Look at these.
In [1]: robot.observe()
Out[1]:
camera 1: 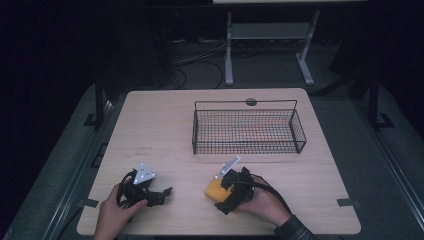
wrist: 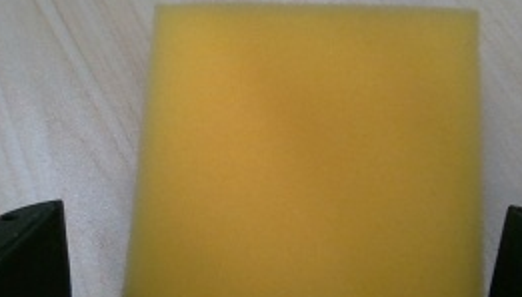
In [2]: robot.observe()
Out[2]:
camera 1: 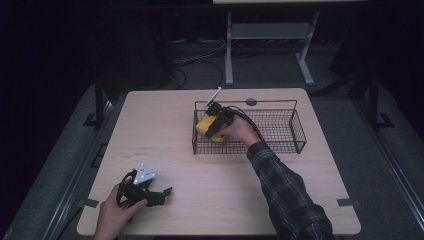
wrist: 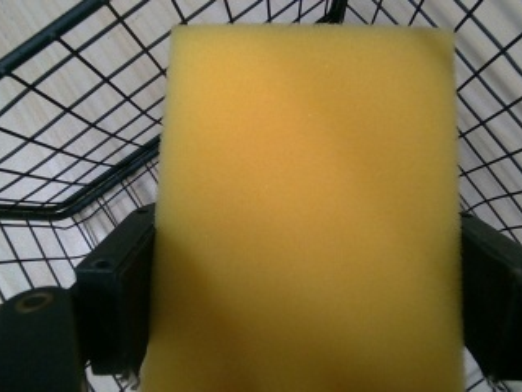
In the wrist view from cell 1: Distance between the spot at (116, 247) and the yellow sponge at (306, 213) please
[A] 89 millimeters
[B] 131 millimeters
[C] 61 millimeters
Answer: [C] 61 millimeters
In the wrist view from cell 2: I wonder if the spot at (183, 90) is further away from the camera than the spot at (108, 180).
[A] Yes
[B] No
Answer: [B] No
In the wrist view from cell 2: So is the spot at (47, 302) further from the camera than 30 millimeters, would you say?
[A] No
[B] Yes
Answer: [B] Yes
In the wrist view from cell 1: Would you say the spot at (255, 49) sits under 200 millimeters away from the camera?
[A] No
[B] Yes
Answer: [B] Yes
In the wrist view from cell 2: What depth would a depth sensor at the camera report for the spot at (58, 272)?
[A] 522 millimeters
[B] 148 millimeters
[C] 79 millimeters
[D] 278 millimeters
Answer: [B] 148 millimeters
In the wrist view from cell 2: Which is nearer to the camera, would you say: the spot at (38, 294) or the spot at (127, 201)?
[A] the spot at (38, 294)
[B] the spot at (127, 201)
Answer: [A] the spot at (38, 294)
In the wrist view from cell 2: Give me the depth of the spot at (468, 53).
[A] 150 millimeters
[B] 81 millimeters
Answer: [A] 150 millimeters
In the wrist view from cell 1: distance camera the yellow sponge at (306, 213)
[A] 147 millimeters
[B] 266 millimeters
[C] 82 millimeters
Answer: [C] 82 millimeters
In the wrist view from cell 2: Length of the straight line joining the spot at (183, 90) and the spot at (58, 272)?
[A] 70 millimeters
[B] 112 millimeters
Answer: [B] 112 millimeters
